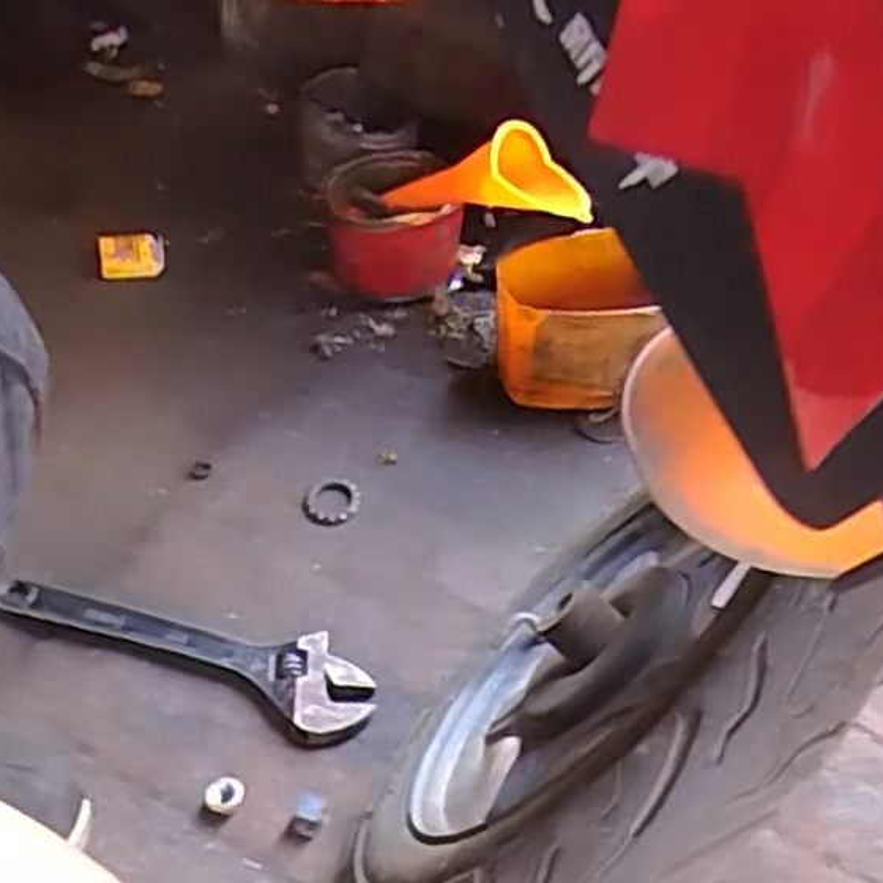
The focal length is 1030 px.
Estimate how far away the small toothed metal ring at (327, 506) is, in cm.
81.8
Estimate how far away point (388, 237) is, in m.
0.93
